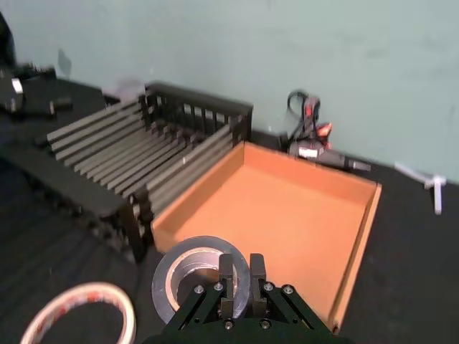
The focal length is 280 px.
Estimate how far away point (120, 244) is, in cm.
31.4
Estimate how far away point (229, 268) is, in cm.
16.4
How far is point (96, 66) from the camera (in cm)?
72.2
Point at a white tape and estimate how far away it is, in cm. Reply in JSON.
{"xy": [97, 292], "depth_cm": 27.4}
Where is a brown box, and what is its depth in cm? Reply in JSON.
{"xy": [303, 214], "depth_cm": 36.5}
